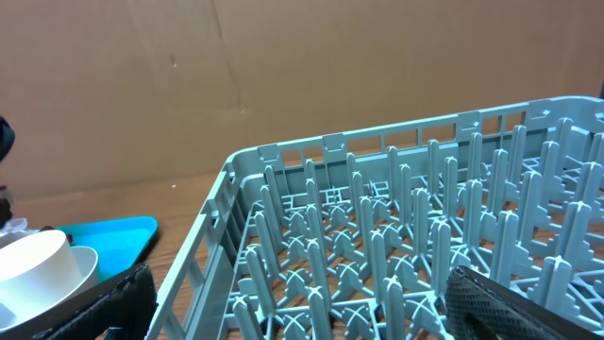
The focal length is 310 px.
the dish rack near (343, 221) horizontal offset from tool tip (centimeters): right 6
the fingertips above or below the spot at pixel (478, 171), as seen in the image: below
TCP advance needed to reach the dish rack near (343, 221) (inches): 11
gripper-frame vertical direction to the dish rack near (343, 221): down
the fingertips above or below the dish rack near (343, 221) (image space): below
